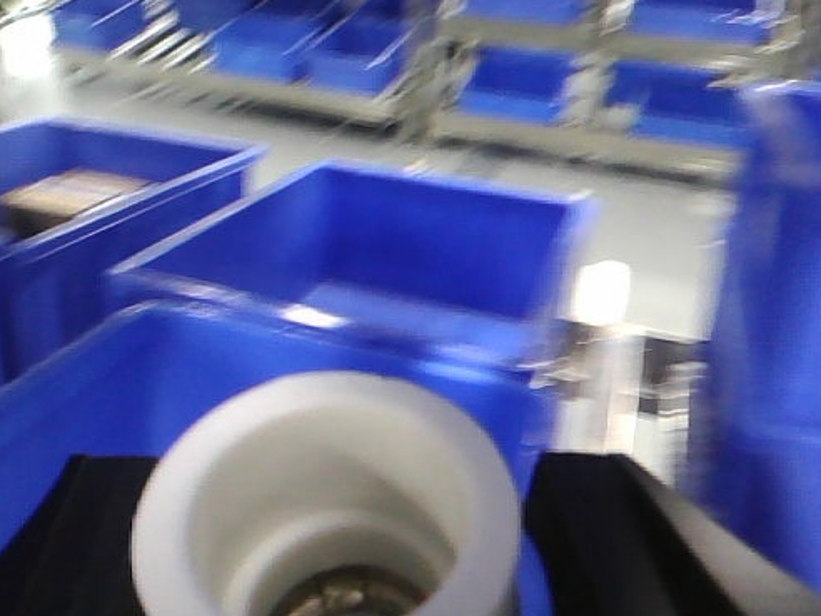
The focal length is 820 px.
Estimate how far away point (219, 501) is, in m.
0.103
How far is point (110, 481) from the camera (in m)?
0.105
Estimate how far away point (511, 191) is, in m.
0.954
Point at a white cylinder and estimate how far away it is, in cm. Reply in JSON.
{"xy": [336, 511], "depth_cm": 11.5}
